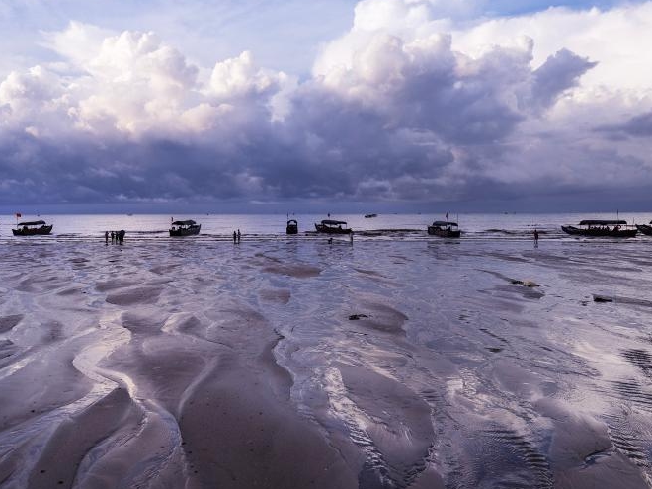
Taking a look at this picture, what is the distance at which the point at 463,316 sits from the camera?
66.1 feet

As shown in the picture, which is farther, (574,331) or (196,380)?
(574,331)

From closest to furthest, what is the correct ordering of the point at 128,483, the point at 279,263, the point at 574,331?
the point at 128,483, the point at 574,331, the point at 279,263

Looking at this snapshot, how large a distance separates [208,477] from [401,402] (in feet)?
16.5

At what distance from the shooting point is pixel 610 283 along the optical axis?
3150 centimetres

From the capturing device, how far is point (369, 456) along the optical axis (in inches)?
308

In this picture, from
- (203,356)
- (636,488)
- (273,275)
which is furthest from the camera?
(273,275)

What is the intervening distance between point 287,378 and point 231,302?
10919 millimetres

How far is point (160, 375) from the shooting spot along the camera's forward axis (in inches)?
441

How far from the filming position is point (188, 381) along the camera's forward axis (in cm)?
1085

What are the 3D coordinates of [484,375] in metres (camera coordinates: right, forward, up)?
(3.99, 12.51, -3.44)

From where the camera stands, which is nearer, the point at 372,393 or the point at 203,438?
the point at 203,438

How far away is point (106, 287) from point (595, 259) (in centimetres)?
4534

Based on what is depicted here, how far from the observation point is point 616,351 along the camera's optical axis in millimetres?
15421

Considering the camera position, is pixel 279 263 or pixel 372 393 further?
pixel 279 263

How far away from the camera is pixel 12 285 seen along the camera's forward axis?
25.1 metres

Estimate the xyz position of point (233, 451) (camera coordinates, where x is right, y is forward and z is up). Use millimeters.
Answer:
(-1606, 7565, -3567)

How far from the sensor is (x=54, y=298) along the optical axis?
2142cm

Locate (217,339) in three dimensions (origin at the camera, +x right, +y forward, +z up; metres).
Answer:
(-3.69, 14.91, -3.22)

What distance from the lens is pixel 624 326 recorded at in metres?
18.9

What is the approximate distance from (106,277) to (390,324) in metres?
21.6

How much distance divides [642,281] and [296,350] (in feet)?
91.8

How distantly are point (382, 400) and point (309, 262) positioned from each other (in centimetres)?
3261
